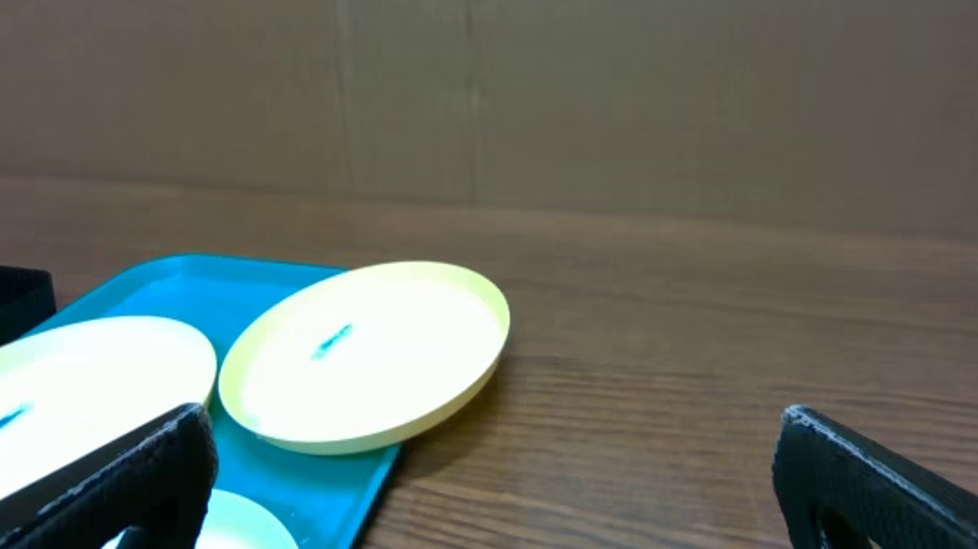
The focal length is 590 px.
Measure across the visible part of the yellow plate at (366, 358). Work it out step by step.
Real span: about 17.8 cm
Edge pixels: (220, 395), (508, 323)
Span in pixels = sqrt((508 - 220)^2 + (395 - 323)^2) = 297 px
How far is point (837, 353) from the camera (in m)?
0.402
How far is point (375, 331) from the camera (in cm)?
42.1
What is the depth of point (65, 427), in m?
0.346
